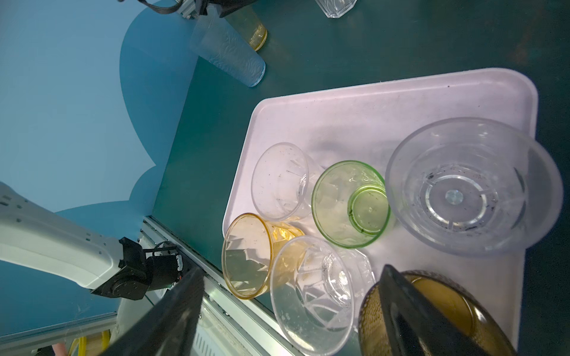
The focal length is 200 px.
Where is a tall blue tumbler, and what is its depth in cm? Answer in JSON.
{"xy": [216, 42], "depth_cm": 35.9}
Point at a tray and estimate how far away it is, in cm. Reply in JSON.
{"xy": [353, 122], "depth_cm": 28.2}
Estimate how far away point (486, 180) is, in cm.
18.1
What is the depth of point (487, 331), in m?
0.10
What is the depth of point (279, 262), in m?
0.20
